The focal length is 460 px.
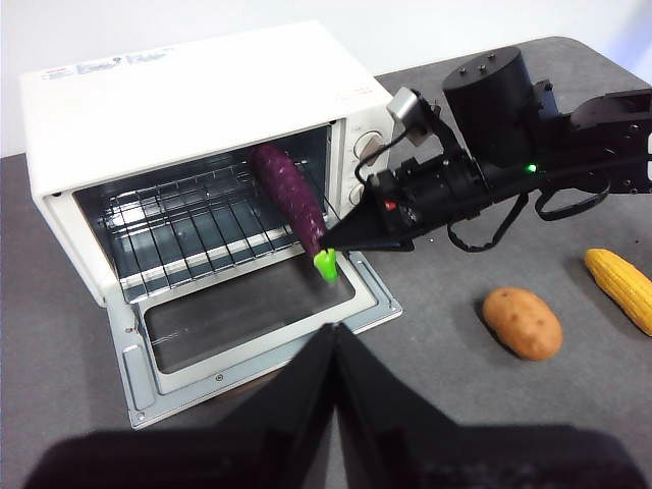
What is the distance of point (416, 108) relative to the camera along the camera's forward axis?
1.286ft

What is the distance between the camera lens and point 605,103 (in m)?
0.35

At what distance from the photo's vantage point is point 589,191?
37.3 cm

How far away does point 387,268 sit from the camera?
608 mm

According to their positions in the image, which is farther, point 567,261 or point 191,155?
point 567,261

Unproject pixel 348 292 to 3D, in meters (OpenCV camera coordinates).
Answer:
(0.019, 0.060, 0.579)

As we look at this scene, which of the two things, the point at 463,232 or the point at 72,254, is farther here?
the point at 463,232

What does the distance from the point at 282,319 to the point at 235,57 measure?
313 mm

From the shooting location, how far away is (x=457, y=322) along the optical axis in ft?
1.83

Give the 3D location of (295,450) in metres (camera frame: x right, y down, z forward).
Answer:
(-0.006, 0.033, 0.075)

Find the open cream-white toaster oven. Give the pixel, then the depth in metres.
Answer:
(183, 103), 0.476 metres

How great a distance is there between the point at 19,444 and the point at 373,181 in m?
0.43

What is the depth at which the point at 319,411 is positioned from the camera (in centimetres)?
9.5

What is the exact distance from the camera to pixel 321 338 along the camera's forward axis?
0.386ft

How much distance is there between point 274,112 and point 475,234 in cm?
33.8

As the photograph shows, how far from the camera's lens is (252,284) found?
1.910 feet

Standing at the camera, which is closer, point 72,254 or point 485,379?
point 72,254

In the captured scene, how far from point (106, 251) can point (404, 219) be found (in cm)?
31.0

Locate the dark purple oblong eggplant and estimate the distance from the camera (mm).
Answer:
[289,194], 508 mm

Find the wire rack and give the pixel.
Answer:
(194, 220)
